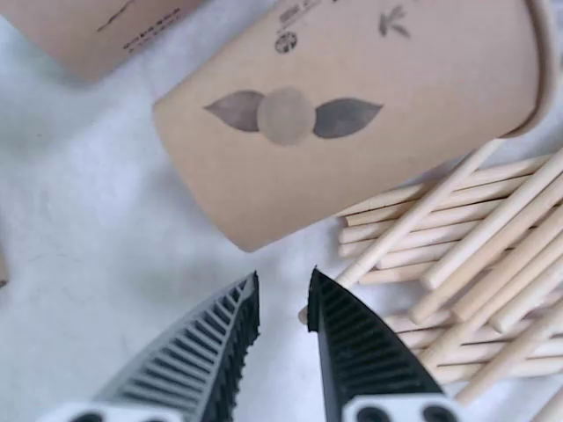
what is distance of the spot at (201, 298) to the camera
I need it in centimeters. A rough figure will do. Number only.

14

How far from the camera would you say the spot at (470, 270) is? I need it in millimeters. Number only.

135

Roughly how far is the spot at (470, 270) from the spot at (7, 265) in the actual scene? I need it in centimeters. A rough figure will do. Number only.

17

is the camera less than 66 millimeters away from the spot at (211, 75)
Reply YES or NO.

NO

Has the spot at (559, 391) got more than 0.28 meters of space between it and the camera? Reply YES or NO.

NO

